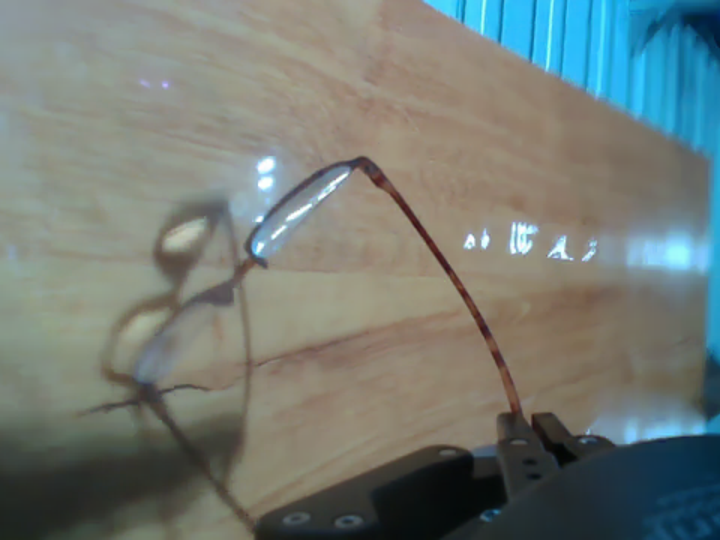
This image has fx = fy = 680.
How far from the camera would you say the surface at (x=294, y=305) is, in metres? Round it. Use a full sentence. The surface at (x=294, y=305) lies at roughly 0.34 metres from the camera.
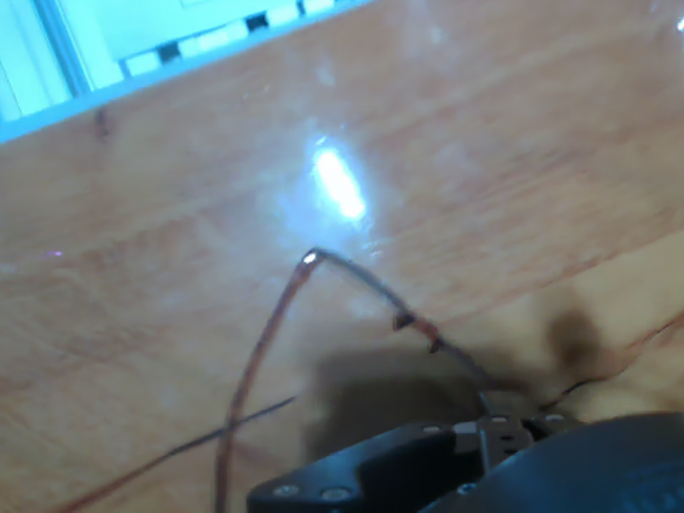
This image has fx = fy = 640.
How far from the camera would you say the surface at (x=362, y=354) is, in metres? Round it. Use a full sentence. The surface at (x=362, y=354) lies at roughly 0.32 metres from the camera.
